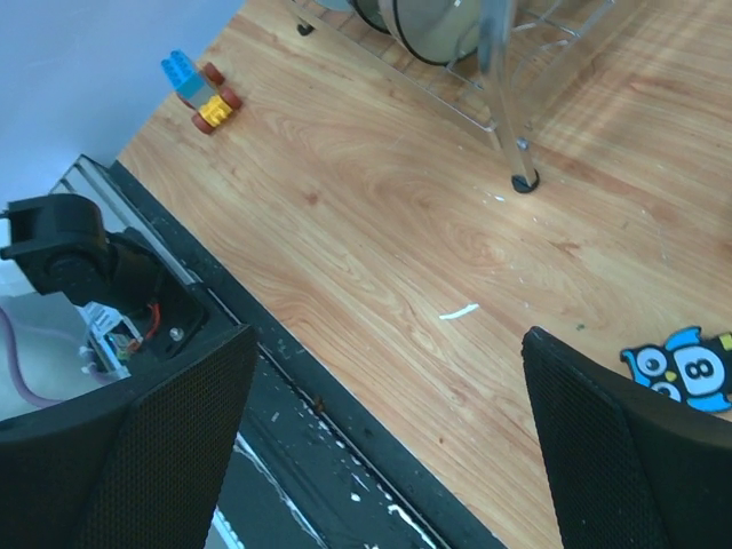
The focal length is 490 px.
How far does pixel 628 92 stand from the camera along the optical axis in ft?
1.309

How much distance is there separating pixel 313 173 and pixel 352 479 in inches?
12.10

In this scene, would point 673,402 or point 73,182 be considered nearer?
point 673,402

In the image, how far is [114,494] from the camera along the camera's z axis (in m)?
0.083

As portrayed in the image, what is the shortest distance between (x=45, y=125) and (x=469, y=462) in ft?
2.320

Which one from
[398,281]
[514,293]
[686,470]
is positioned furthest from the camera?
[398,281]

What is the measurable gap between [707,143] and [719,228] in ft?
0.238

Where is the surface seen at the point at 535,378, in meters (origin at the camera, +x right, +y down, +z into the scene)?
(0.047, 0.028, 0.132)

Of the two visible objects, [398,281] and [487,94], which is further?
[398,281]

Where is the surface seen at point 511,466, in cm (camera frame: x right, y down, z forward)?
(10.4, 13.6, 34.2)

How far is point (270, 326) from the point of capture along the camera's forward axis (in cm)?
48.8

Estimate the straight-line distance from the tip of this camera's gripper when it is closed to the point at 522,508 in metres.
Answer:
0.251

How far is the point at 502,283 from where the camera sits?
39.2 cm

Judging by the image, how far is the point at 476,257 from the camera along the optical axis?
0.410m

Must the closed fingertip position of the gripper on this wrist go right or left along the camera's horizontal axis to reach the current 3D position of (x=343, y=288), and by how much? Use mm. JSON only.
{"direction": "left", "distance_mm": 26}

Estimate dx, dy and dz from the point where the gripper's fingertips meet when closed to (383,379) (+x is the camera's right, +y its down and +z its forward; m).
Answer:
(0.009, 0.069, 0.262)

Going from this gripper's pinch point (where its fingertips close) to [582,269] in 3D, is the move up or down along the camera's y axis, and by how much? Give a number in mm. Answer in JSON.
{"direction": "up", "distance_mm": 23}

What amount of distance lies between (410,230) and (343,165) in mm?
117

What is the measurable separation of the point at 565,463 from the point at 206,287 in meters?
0.493

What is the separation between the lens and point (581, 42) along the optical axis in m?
0.361

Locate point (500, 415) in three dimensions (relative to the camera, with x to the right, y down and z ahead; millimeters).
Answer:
(100, 105, 358)

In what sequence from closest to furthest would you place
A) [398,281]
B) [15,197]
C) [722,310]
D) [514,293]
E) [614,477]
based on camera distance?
[614,477]
[722,310]
[514,293]
[398,281]
[15,197]

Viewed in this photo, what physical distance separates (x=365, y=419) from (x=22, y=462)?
0.360 meters

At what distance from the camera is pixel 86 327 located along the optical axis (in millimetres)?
608

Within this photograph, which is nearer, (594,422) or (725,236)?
(594,422)

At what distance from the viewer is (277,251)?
1.692 feet

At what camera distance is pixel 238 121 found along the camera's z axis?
62.2 centimetres
